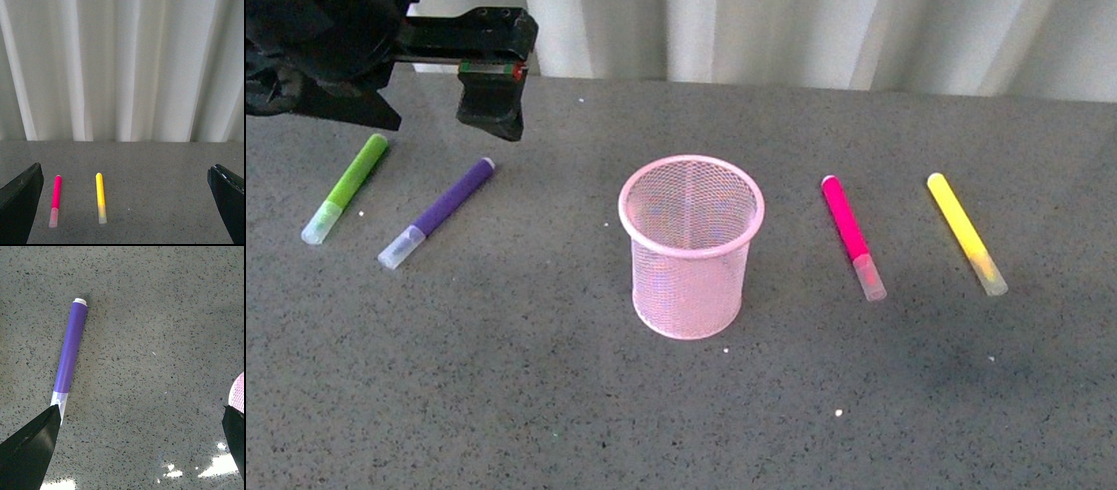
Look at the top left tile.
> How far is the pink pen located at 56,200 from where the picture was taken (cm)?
41.8 centimeters.
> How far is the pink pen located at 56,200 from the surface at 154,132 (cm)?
39.0 centimeters.
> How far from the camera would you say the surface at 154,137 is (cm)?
69.9 centimeters.
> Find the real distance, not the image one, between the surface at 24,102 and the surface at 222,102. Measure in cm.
56.9 centimeters.
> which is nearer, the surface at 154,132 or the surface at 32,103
The surface at 32,103.
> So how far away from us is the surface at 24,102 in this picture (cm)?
55.9 centimeters.
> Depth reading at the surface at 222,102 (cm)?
60.5 centimeters.
